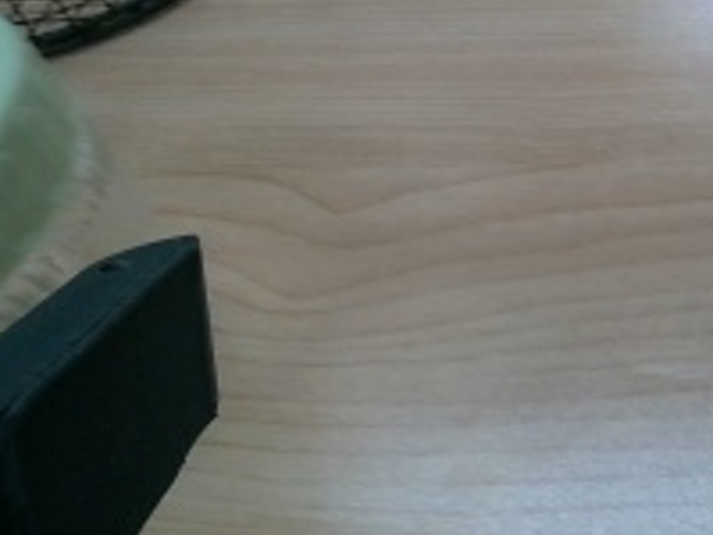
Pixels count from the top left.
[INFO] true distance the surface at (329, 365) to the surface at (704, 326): 3 inches.
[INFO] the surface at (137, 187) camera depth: 9 inches.
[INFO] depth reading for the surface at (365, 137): 8 inches.
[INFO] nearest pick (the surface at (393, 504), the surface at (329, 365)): The surface at (393, 504).
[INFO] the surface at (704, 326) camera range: 6 inches.
